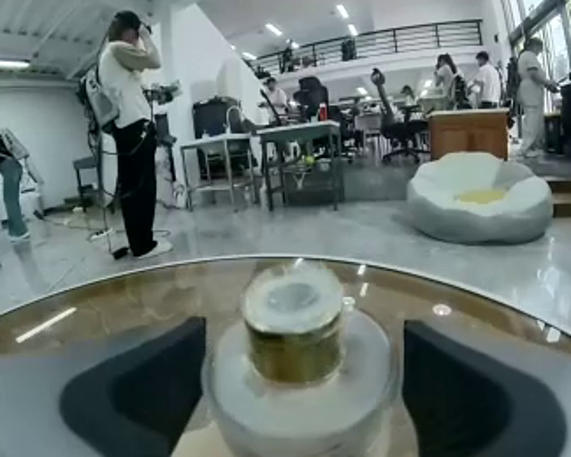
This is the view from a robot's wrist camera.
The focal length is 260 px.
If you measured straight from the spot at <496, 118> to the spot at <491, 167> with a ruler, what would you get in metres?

0.39 m

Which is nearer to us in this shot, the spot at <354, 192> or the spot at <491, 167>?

the spot at <491, 167>

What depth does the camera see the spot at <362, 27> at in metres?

4.35 m

